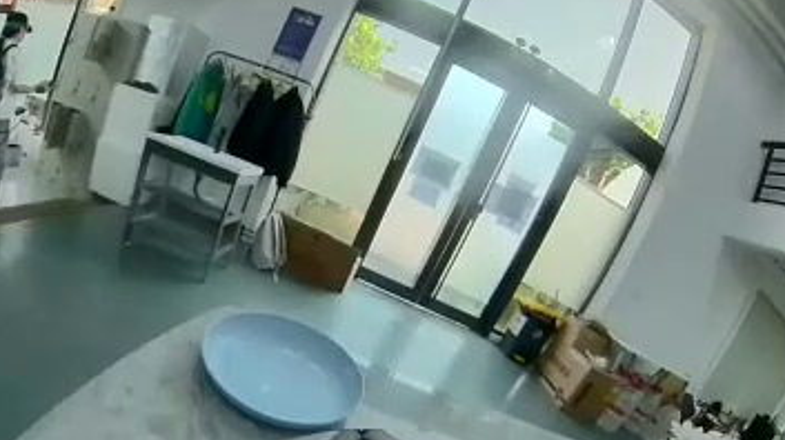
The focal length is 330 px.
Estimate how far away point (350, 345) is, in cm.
204.7
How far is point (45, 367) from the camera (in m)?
0.924
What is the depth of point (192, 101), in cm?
225.9
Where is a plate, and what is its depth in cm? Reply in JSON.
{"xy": [281, 367], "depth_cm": 49.7}
